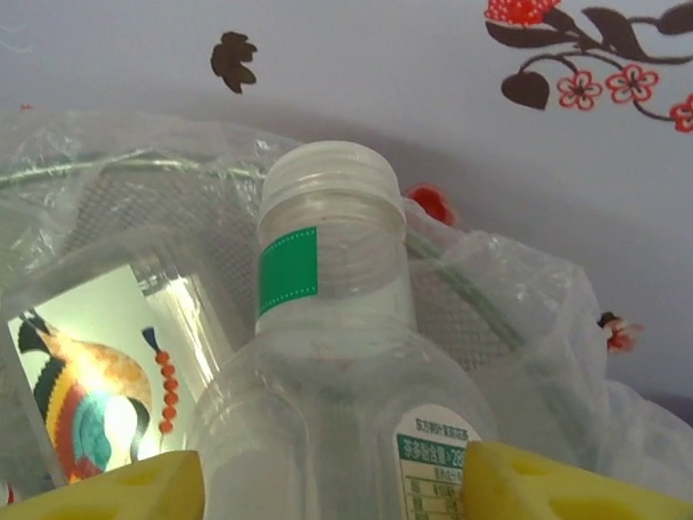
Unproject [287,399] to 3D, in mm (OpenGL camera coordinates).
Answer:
(-12, -28, -104)

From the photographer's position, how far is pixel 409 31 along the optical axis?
0.272 meters

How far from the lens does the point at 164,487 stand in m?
0.073

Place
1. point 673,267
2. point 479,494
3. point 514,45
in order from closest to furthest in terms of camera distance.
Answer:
point 479,494 → point 514,45 → point 673,267

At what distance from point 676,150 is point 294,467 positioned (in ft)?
0.862

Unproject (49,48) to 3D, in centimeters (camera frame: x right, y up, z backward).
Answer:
(-21.9, 15.6, -37.1)

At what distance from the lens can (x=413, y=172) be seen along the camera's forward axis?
33.7 cm

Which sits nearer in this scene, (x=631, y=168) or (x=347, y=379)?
(x=347, y=379)

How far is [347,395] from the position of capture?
104mm

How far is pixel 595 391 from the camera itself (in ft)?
0.436

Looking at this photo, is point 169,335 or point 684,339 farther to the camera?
point 684,339

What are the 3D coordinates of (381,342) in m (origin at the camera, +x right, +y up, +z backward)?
(0.007, -0.018, -0.112)

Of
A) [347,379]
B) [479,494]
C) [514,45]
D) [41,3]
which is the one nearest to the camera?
[479,494]

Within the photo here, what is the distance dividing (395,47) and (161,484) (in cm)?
25.9

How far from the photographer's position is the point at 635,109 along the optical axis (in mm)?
261

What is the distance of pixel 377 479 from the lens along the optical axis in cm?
9.3

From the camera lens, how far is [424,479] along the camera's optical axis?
0.094 m

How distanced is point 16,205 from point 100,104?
0.258m

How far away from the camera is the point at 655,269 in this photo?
0.323 m

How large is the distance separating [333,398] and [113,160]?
12.3 cm

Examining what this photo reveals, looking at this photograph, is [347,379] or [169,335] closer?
[347,379]

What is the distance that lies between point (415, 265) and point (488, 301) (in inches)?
1.01

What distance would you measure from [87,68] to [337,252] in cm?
34.3
